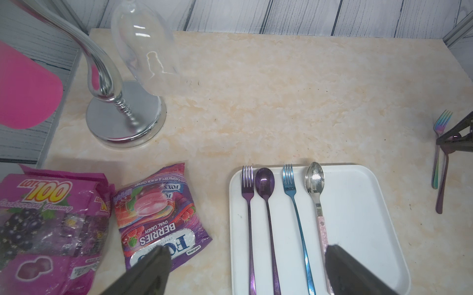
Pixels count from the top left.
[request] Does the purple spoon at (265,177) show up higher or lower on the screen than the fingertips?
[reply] In the image, the purple spoon at (265,177) appears higher than the fingertips.
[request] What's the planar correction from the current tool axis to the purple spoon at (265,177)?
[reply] To center the purple spoon at (265,177) on the tool axis, the gripper moves 4.5 cm right and 8.6 cm down.
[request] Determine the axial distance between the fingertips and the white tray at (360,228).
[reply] Along the gripper's pointing direction, the white tray lies ahead of the fingertips by 15.5 cm.
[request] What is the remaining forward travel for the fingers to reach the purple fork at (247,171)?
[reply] For the fingertips to be even with the purple fork at (247,171), the arm must advance 20.7 cm.
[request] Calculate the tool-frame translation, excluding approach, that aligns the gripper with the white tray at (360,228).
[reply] To line the gripper up with the white tray at (360,228) in its own frame, it should move 22.2 cm right and 16.6 cm down.
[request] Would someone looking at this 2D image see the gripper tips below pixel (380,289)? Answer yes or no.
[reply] No.
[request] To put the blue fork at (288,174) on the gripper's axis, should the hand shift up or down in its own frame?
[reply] To aim directly at the blue fork at (288,174), the end effector must shift, in its own frame, down.
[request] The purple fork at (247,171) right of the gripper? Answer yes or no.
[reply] Yes.
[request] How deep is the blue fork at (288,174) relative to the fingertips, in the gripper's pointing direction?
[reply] For the fingertips to be even with the blue fork at (288,174), the arm must advance 21.1 cm.
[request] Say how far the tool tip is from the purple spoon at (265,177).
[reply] Measured at the fingertips, my distance to the purple spoon at (265,177) is 21.8 cm.
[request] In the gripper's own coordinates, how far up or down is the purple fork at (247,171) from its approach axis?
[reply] The TCP, moving up or down in the tool frame to center on the purple fork at (247,171), needs to go 8.1 cm down.
